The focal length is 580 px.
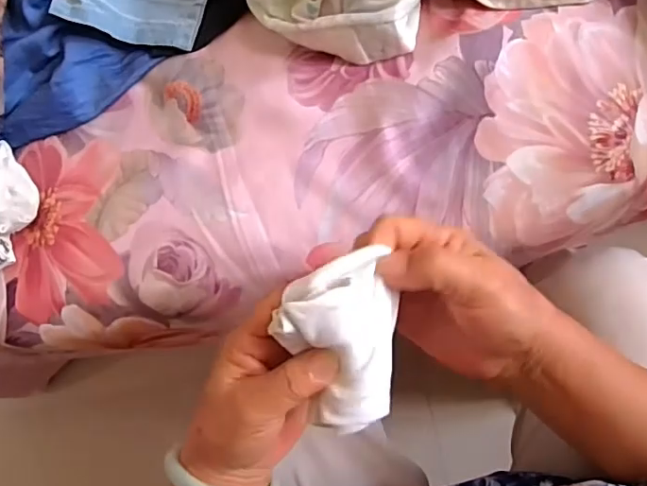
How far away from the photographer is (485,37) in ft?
1.256

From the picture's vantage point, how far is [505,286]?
29.7 centimetres

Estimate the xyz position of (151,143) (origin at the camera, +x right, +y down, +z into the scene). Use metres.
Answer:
(-0.139, -0.078, 0.450)

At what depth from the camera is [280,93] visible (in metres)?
0.420

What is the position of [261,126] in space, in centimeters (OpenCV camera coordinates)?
(-4.6, -8.6, 42.5)

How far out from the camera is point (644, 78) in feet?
1.169

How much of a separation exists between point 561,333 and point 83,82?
42.2 centimetres

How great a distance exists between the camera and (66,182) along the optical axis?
0.463 m

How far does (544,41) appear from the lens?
374 millimetres

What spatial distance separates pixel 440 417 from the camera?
889 mm

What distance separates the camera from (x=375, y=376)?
306mm

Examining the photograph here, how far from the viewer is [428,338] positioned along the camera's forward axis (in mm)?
356

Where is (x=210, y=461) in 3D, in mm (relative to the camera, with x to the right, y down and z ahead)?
(-66, 135, 331)

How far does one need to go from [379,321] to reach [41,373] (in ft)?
2.911
